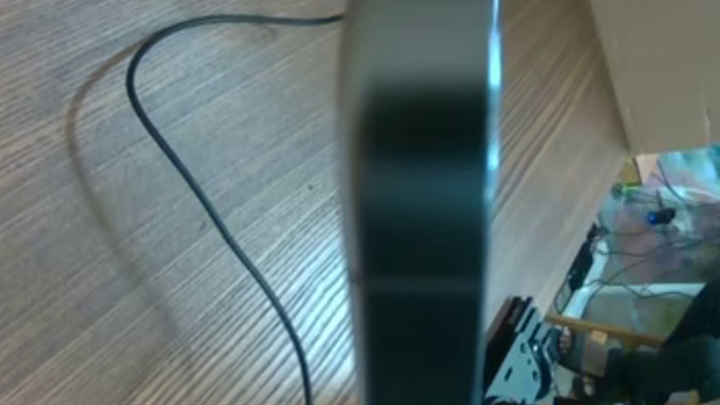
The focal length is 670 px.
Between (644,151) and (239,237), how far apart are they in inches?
26.91

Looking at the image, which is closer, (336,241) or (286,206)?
(286,206)

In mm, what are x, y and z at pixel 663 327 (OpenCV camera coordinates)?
(996, 412, 2088)

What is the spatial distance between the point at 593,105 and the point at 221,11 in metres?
0.558

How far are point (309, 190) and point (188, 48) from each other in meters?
0.121

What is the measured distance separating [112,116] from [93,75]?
0.022 meters

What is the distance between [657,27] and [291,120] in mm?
567

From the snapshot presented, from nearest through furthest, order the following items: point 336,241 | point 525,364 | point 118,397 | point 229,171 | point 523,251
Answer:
point 118,397, point 229,171, point 336,241, point 525,364, point 523,251

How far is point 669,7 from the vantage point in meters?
0.777

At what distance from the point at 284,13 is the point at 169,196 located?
0.499ft

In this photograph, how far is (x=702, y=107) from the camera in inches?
32.39

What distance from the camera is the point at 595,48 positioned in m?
0.840

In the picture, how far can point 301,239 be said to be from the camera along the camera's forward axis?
0.454m

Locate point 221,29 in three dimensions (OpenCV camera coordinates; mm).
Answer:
(-83, -105, 417)

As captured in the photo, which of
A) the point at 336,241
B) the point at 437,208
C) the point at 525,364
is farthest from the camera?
the point at 525,364

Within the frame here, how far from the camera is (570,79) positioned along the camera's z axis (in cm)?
78.1

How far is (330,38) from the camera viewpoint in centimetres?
48.5

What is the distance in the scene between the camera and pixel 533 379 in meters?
0.616

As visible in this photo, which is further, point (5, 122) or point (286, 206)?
point (286, 206)

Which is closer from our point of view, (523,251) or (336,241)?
(336,241)

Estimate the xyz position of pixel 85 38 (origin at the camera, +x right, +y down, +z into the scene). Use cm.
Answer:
(-13.9, -8.4, 35.6)

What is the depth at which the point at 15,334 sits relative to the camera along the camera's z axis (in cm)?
32.2

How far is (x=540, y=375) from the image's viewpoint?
0.626 m
